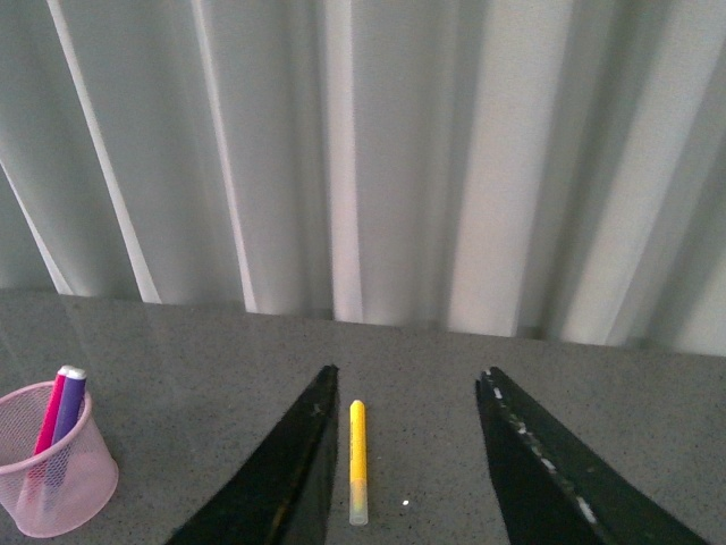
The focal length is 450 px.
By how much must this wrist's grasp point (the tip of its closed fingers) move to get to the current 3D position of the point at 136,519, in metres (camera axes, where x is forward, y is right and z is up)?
(0.288, -0.205, -0.187)

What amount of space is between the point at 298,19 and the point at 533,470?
20.97 inches

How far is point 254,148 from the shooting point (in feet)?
1.74

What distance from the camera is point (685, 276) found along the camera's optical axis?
0.56 metres

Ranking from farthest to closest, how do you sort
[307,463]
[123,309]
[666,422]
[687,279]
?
1. [123,309]
2. [687,279]
3. [666,422]
4. [307,463]

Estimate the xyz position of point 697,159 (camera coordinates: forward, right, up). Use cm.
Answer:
(47.8, 35.6, 12.7)

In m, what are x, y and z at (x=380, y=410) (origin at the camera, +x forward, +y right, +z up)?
(0.494, 0.019, -0.145)

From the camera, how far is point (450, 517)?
1.278ft

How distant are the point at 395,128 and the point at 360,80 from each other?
6.7cm

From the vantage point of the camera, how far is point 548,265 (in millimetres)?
596

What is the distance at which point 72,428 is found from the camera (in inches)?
13.36

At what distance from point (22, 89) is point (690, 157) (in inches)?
30.30

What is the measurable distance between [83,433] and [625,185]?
0.58 meters

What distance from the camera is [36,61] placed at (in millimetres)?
537

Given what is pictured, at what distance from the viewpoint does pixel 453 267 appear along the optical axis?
594 millimetres

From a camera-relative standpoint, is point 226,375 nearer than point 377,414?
No

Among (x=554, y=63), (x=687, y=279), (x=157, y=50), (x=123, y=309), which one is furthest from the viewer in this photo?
(x=123, y=309)

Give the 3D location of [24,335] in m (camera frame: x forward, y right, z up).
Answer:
(0.611, -0.463, -0.078)

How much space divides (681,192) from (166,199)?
2.052ft

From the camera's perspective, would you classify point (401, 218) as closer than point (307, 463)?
No

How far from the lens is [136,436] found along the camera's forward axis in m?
0.46

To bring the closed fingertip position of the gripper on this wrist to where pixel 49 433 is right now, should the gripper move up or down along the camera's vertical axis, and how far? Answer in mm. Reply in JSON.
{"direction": "down", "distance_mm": 106}

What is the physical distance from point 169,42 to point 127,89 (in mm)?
72

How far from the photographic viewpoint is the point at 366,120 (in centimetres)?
48.2

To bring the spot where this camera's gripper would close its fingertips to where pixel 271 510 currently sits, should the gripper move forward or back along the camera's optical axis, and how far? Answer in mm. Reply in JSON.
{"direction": "back", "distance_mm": 40}

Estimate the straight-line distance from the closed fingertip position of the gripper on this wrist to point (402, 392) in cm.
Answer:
43.3
